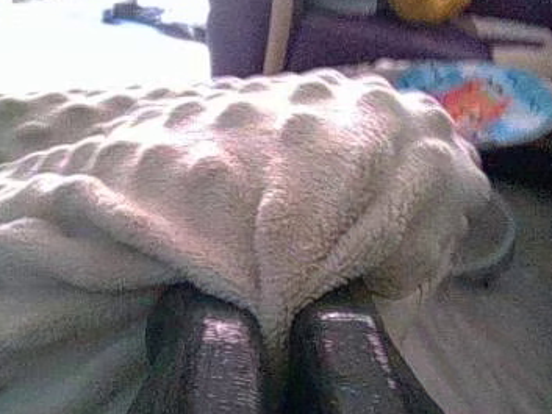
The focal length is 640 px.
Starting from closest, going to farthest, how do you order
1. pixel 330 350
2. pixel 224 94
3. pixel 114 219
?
pixel 330 350, pixel 114 219, pixel 224 94

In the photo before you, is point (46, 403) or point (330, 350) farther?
point (46, 403)

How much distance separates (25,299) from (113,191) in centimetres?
2.3

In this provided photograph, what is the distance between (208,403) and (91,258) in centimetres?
4.1

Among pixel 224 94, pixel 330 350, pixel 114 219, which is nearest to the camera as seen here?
pixel 330 350

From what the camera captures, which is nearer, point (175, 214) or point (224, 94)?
point (175, 214)

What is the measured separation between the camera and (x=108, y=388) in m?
0.101

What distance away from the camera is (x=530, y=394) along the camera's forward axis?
1.143 metres

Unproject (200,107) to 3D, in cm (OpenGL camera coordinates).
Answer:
(-1.5, 2.0, -12.6)

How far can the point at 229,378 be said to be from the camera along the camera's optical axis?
6.5cm

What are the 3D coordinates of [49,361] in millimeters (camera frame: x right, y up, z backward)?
(-37, -25, -100)

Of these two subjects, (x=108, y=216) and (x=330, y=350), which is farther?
(x=108, y=216)

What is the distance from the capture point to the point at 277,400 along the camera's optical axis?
75 mm

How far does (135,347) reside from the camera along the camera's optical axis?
4.02 inches

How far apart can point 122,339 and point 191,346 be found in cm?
3.7

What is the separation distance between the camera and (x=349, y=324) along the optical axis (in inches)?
2.93

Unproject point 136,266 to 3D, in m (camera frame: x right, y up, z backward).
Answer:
(-0.021, -0.009, -0.093)

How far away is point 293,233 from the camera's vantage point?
0.270 feet

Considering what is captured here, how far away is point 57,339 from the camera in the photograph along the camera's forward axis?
0.100m

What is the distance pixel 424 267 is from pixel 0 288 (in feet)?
0.230

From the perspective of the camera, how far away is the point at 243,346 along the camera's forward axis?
7.0cm

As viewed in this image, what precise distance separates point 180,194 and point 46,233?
25mm
